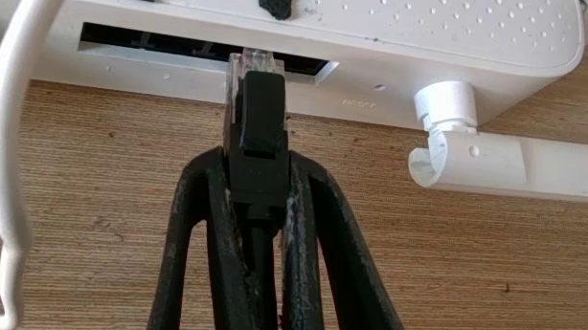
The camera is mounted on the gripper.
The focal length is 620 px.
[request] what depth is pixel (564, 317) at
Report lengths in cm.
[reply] Around 19.0 centimeters
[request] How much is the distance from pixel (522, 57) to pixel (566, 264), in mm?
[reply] Around 67 millimeters
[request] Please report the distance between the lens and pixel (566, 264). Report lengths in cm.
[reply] Around 19.8 centimeters
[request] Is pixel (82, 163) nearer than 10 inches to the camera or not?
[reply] Yes
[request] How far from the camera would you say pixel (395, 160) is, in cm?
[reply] Around 18.8 centimeters
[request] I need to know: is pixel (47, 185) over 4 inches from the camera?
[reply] Yes
